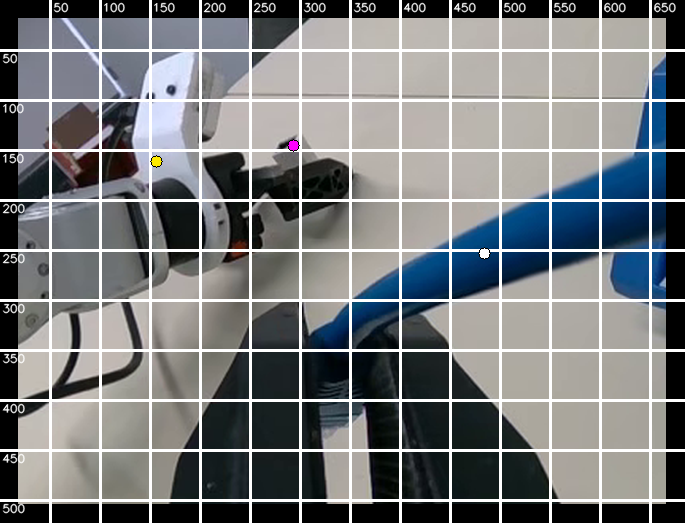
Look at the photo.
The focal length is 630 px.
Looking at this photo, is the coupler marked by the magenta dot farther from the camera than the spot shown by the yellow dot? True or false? true
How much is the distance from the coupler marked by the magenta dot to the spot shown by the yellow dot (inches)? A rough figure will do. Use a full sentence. Going straight from the coupler marked by the magenta dot to the spot shown by the yellow dot covers 4 inches.
